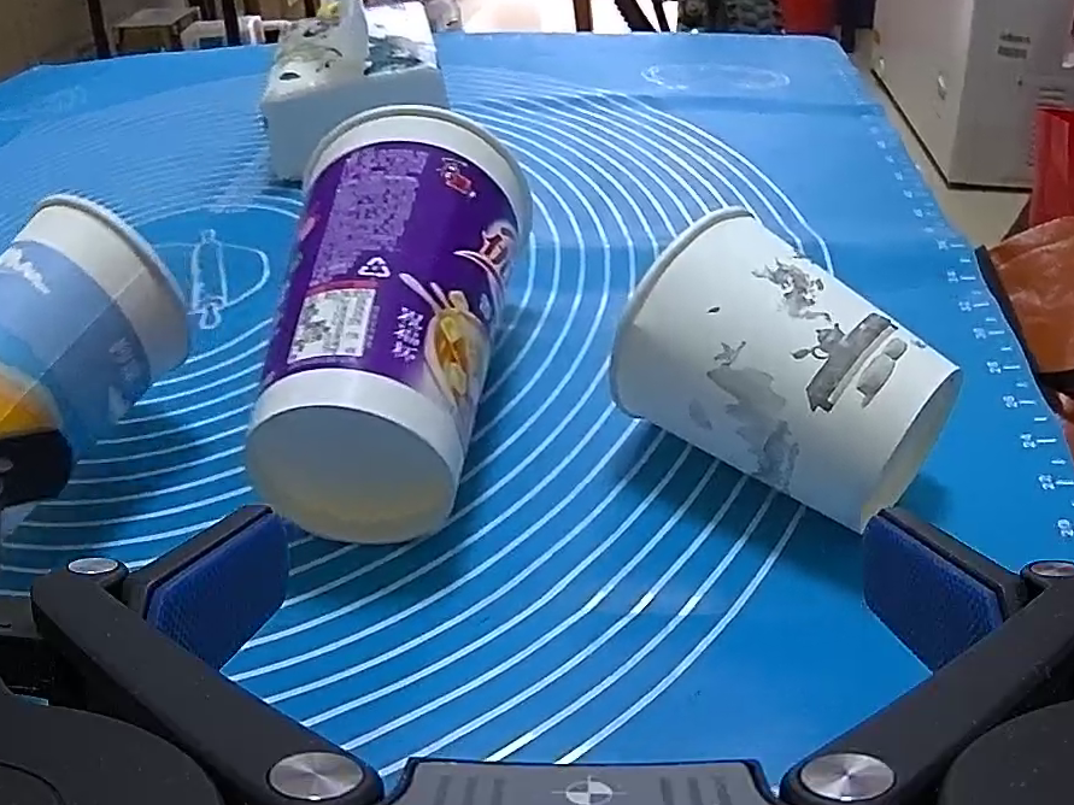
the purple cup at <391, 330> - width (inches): 2.3
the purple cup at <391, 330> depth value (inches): 8.6
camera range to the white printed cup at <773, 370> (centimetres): 21.7
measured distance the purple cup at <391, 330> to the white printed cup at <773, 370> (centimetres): 9.4
